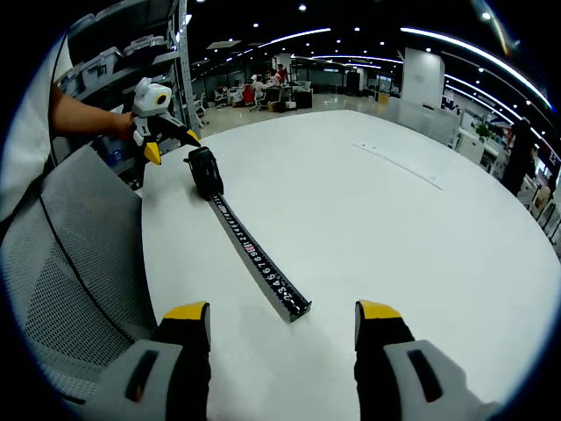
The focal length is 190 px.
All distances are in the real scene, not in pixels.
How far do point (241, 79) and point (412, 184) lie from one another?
6459 millimetres

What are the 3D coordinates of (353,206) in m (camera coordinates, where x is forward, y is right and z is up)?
(0.290, 0.115, 0.018)

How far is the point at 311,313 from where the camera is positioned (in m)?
0.170

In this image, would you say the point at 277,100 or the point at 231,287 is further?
the point at 277,100

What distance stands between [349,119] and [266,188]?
69.0cm

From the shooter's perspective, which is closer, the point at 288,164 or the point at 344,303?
the point at 344,303

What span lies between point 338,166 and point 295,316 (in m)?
0.336

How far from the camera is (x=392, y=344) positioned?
0.057 meters

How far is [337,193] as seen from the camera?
12.49 inches

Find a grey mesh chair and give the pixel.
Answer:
(66, 254)

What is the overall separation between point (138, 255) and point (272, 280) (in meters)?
0.243

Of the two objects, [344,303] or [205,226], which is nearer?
[344,303]

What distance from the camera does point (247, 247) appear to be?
22.4 cm

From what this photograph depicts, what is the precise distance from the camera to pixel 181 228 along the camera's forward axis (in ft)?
0.878

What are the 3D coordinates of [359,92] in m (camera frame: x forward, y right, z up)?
(5.173, 2.755, 4.525)

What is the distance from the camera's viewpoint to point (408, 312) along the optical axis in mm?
154

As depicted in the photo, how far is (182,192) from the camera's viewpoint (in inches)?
13.63

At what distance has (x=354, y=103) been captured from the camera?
13.996 feet
